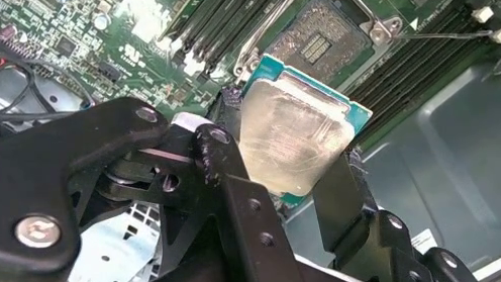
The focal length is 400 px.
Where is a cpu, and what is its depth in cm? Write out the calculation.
Position in the image: (293, 131)
Opposite edges: (241, 108), (333, 160)
Size in pixels = sqrt((333 - 241)^2 + (160 - 108)^2) = 106 px
Real size ≈ 4.0 cm
Depth = focal length * real size / size in pixels = 400 * 4.0 / 106 = 15.1 cm
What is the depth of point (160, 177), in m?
0.107
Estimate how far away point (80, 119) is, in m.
0.089
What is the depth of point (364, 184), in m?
0.137
